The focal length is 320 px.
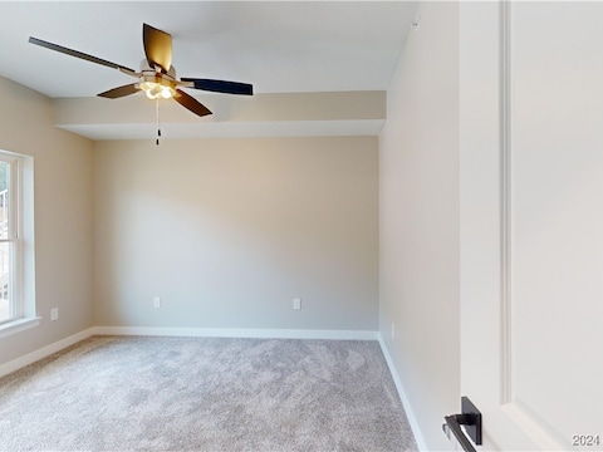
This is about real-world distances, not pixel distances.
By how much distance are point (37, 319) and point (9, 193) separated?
47.1 inches

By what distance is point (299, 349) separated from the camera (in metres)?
3.23

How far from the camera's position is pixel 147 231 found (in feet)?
12.4

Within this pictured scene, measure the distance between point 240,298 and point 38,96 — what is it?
2.76 meters

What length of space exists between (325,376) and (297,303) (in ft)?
3.42

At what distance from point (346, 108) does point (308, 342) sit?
243cm

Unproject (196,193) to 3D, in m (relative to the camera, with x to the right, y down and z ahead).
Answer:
(-1.18, -0.36, 3.69)

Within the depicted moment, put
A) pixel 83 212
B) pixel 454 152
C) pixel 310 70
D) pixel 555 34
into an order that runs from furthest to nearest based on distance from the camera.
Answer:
1. pixel 83 212
2. pixel 310 70
3. pixel 454 152
4. pixel 555 34

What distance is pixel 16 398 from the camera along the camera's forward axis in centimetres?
247

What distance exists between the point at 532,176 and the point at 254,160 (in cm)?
331

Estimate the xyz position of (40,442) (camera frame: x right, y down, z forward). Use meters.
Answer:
(-1.54, 1.29, 1.98)

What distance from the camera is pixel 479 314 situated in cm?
62

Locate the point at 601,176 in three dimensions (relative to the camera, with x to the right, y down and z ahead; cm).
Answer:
(39, -6, 38)

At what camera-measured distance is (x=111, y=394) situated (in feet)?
8.12

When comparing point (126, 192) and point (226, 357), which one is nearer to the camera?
point (226, 357)

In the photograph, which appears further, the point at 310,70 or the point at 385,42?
the point at 310,70

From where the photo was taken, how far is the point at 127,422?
7.01 ft

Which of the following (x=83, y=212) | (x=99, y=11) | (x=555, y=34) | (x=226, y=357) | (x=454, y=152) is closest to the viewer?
(x=555, y=34)

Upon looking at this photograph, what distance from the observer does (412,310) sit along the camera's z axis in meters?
1.90

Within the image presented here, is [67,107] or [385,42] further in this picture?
[67,107]

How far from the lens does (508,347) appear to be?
545 millimetres

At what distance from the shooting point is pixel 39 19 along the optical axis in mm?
2050

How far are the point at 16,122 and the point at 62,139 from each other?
46 cm
